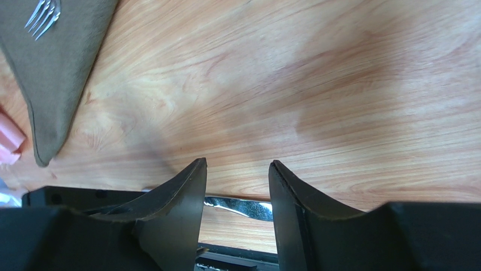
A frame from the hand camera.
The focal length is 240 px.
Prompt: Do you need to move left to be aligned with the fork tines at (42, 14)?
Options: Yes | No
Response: Yes

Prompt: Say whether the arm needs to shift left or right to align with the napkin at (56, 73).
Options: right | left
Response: left

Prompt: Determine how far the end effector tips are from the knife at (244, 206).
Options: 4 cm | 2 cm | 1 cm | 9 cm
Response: 9 cm

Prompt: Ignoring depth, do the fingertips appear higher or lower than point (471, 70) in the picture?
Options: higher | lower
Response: lower

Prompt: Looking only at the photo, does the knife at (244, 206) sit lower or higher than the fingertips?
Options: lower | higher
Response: lower

